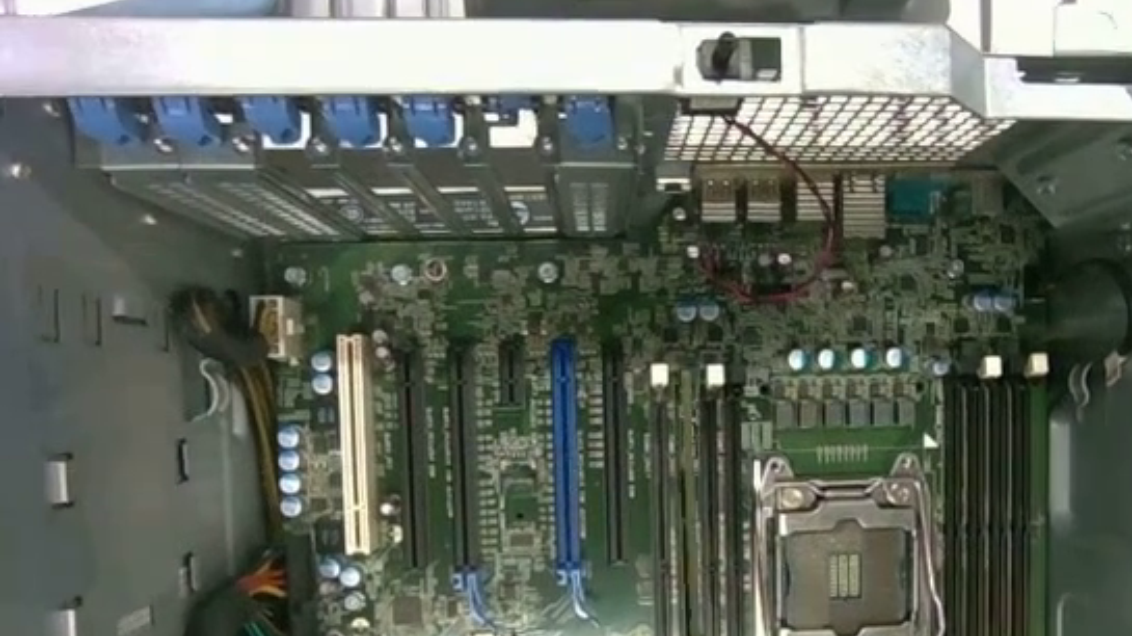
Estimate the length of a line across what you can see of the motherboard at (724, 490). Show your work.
Physical span ≈ 31.7 cm
Edges: (284, 504), (1044, 481)
Apparent span = √((1044 - 284)² + (504 - 481)²) = 760 px
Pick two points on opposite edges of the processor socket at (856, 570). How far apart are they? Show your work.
Physical span ≈ 7.9 cm
Edges: (754, 579), (936, 564)
Apparent span = √((936 - 754)² + (579 - 564)²) = 183 px
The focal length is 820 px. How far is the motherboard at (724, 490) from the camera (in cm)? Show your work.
Distance from the camera = focal length · physical span / apparent span = 820 · 31.7 / 760 = 34.2 cm
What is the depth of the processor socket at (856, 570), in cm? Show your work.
Distance from the camera = focal length · physical span / apparent span = 820 · 7.9 / 183 = 35.4 cm
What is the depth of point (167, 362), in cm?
26.3
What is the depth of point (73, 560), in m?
0.214
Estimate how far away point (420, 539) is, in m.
0.330
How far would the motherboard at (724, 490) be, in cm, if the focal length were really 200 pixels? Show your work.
Distance from the camera = focal length · physical span / apparent span = 200 · 31.7 / 760 = 8.3 cm
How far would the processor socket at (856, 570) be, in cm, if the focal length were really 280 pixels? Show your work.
Distance from the camera = focal length · physical span / apparent span = 280 · 7.9 / 183 = 12.1 cm
